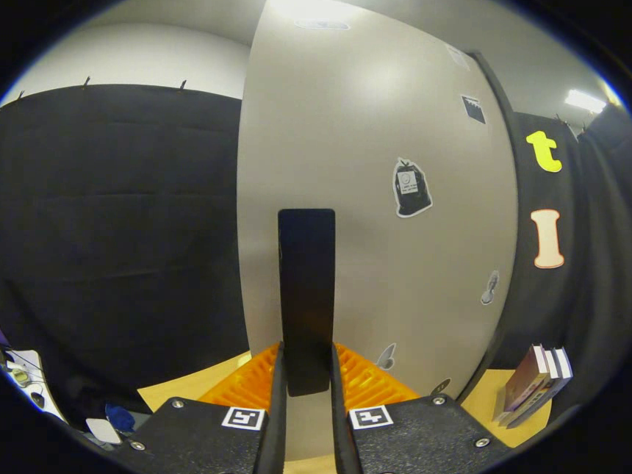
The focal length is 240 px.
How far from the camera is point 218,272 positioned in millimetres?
1049

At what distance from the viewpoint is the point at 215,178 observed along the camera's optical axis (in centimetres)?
102.8

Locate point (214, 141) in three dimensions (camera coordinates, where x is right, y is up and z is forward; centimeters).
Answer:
(-48.4, 53.0, 100.0)

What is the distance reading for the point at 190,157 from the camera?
928 millimetres

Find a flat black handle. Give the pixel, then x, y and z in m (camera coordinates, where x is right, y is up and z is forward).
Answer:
[306,294], at (-0.005, -0.033, 0.119)

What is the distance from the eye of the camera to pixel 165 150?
834 millimetres

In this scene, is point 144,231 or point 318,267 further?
point 144,231

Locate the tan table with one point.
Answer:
(482,405)

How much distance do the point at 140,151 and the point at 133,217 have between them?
0.319 metres

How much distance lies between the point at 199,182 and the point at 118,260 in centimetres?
52.9

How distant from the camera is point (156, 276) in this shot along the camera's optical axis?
0.837 metres

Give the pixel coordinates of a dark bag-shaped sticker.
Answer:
(411,187)

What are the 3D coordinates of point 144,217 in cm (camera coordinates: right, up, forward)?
(-69.5, 9.7, 79.8)

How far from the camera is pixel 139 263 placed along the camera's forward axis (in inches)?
31.00

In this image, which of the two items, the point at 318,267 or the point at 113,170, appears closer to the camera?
the point at 318,267

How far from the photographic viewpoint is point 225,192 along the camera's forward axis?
1.068 metres

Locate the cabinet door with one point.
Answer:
[365,192]

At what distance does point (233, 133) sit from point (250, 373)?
124.4cm

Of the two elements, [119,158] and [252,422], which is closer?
[252,422]

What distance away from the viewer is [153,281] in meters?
0.827

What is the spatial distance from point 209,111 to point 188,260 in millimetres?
836
